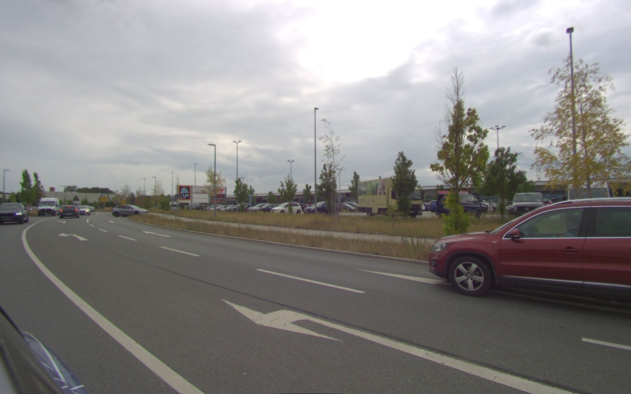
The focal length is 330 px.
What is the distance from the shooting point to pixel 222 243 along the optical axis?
550 inches

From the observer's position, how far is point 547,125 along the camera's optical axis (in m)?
13.7

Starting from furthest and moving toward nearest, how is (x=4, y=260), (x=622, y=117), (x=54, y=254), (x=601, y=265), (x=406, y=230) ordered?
(x=406, y=230) → (x=622, y=117) → (x=54, y=254) → (x=4, y=260) → (x=601, y=265)

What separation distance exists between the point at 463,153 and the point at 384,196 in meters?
18.2

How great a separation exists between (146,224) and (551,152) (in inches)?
1087

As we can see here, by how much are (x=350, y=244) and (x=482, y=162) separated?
5874 mm

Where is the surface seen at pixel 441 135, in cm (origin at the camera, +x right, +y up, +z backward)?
(396, 179, -992)

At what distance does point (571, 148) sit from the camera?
41.2ft

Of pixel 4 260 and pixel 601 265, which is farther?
pixel 4 260

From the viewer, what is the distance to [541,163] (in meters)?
13.7

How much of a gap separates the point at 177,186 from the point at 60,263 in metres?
50.8

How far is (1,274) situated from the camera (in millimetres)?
7099

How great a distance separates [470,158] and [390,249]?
12.7ft

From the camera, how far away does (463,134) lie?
9411 millimetres

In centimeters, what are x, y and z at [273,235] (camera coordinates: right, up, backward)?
(-173, -180, -1542)

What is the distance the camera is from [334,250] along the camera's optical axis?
11.2 m

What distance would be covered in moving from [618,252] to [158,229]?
23227 millimetres

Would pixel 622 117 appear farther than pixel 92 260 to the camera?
Yes

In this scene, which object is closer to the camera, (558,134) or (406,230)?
(558,134)

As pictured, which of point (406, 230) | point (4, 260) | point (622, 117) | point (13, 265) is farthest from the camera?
point (406, 230)

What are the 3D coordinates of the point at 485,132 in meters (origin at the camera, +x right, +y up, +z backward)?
(5.10, 1.80, -9.55)

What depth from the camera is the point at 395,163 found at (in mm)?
24283

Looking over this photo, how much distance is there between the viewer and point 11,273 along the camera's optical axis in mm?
7215
